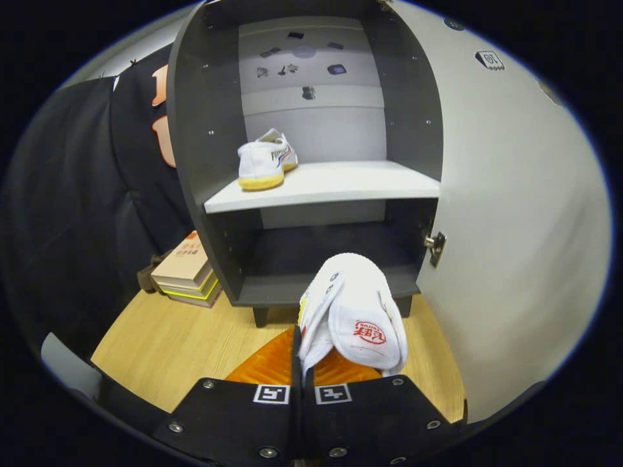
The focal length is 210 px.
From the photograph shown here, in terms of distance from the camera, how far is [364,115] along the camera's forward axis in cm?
42.4

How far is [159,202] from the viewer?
2.431 ft

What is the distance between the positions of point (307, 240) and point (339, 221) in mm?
112

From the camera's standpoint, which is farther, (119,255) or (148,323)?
(119,255)

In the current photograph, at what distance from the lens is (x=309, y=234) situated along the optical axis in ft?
1.655

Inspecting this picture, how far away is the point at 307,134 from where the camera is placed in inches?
17.77

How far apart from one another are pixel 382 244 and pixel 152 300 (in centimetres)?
63.9

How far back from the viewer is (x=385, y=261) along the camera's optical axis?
1.263ft

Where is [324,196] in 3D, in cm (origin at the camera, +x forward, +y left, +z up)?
(23.7, -1.5, 4.8)

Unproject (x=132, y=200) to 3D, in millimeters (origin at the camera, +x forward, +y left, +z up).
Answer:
(694, 797, 182)

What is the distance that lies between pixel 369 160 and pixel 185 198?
425mm

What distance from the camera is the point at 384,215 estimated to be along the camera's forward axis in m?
0.529

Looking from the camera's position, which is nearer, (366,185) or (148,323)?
(366,185)

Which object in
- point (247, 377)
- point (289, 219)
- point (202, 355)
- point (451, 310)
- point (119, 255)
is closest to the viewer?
point (247, 377)

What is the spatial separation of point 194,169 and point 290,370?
262mm

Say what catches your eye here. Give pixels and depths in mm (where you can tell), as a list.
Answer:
- dark grey shoe cabinet (204, 130): 244 mm
- white canvas shoe (356, 311)
- metal hinge (436, 244): 269 mm
- wooden floor (171, 343): 333 mm

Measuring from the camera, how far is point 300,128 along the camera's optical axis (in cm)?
44.2

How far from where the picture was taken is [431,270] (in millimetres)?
281
